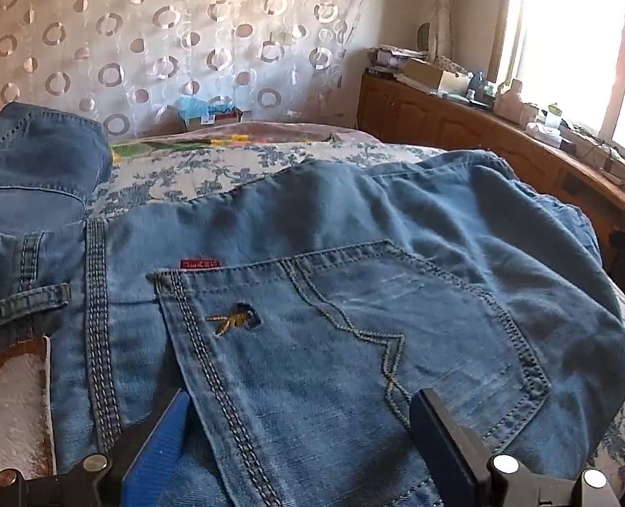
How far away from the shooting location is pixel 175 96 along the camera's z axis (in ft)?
5.59

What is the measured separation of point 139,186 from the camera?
29.9 cm

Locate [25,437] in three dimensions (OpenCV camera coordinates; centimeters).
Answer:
(-10.5, 6.2, 7.8)

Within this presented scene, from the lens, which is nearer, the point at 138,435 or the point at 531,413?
the point at 138,435

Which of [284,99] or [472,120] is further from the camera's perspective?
[284,99]

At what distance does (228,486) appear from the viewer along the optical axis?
0.272 feet

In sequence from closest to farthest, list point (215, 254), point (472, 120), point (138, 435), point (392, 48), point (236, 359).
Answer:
1. point (138, 435)
2. point (236, 359)
3. point (215, 254)
4. point (472, 120)
5. point (392, 48)

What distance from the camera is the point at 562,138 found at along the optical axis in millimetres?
1248

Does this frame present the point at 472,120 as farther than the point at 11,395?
Yes

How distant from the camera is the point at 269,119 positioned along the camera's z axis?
6.502 feet

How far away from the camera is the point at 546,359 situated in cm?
13.2

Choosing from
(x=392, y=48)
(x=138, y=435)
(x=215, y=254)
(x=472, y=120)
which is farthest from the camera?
(x=392, y=48)

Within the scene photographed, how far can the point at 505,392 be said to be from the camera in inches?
4.71

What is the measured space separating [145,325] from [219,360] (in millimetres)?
37

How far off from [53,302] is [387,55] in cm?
224.1

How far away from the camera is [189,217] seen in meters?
0.19

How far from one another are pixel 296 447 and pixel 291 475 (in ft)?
0.03

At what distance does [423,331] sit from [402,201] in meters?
0.13

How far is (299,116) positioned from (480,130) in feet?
3.59

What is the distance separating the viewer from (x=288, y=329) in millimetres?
142

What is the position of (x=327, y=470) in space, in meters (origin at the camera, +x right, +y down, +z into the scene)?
(0.005, 0.068, 0.092)

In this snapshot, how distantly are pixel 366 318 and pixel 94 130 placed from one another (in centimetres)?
32.1

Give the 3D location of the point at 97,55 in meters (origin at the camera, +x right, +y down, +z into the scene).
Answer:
(-1.114, -1.134, 1.356)
